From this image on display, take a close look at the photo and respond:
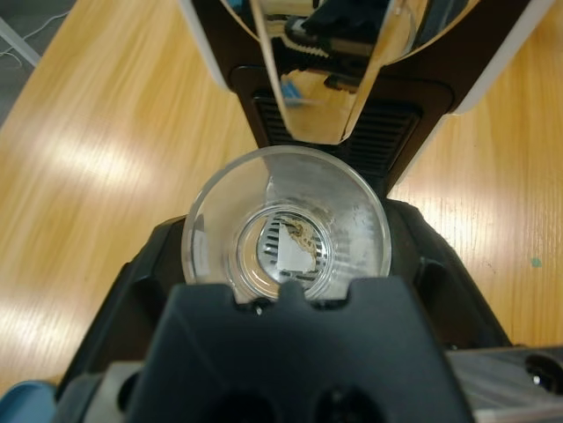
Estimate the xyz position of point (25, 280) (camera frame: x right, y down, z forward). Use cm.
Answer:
(-23.0, 4.6, 22.4)

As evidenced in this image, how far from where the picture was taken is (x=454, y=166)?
20.9 cm

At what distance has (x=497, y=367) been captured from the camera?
46 millimetres

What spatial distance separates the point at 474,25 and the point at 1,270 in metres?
0.36

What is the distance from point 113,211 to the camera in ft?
0.76

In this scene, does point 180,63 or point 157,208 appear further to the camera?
point 180,63

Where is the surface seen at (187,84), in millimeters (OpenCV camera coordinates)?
(-100, -146, 263)

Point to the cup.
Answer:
(351, 231)

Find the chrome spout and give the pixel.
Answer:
(330,79)

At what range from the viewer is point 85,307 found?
211mm

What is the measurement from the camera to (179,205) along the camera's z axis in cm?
22.7

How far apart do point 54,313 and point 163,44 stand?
28.5cm

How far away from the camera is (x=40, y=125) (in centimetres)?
27.2

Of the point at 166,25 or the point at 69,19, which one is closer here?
the point at 166,25

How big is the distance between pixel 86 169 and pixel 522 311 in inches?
14.88

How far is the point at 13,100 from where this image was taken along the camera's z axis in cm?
131.7

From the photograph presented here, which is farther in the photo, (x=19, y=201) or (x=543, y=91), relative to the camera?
(x=19, y=201)

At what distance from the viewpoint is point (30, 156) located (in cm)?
26.2

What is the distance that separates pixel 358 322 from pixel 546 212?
23.2 cm
